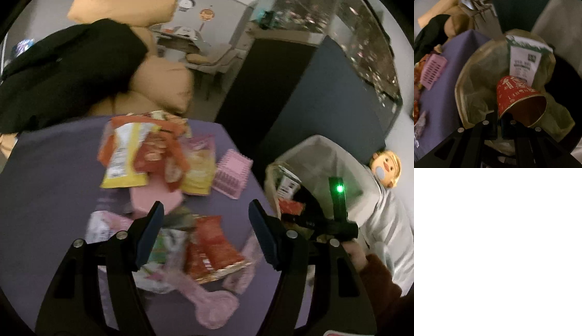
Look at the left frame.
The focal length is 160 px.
Input: Camera distance of the bin at (336, 165)?
Output: 32 cm, roughly.
Input: For this image, is the pink ribbed box at (233, 173) less than 20 cm away from the camera? Write 1 for yes and 0 for no.
Output: 0
Input: point (158, 121) or the red snack wrapper at (217, 245) nearer to camera
Output: It's the red snack wrapper at (217, 245).
Input: In terms of distance to the camera, which is greater: point (209, 92) or point (135, 90)?
Output: Point (209, 92) is the more distant one.
Input: Distance of point (250, 67) from the lens?
Output: 57 cm, roughly.
Input: What's the depth to point (303, 165)?
Output: 44 cm.
